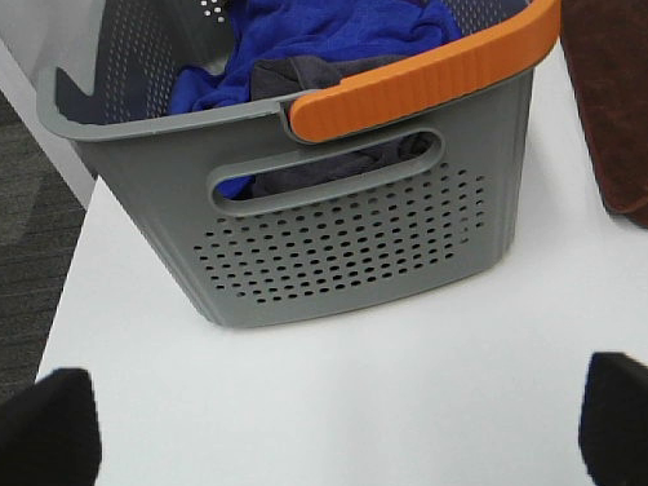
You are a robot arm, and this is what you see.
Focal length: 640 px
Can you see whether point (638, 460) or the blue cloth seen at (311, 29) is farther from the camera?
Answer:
the blue cloth seen at (311, 29)
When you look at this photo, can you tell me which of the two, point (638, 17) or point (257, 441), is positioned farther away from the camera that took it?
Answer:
point (638, 17)
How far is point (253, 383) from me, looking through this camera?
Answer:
41.6 centimeters
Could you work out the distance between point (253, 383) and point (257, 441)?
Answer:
4.0 centimeters
